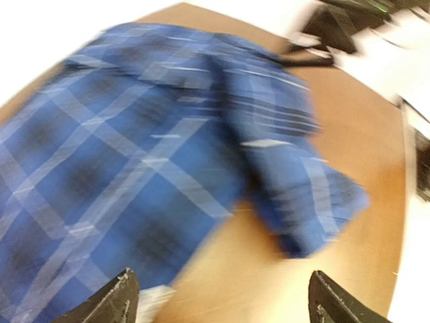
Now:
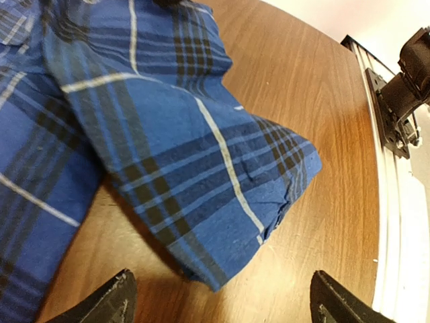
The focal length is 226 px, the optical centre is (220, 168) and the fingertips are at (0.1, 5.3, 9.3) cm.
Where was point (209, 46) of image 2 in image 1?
[308, 117]
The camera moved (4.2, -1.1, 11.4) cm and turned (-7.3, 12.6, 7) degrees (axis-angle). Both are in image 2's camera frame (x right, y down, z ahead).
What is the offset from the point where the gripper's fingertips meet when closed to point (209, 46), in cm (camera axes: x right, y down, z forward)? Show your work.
Match in image 1: (308, 117)
Lens distortion: too large to triangulate
Depth ~ 18.4 cm
Right of the camera ~ -1.0 cm
Down from the camera ~ -11.0 cm
From the fingertips = (right, down, depth) - fingertips = (-1.0, -11.0, 18.4) - (0.1, 5.3, 9.3) = (-1.1, -16.3, 9.1) cm
Would the fingertips close on that exact spot? no
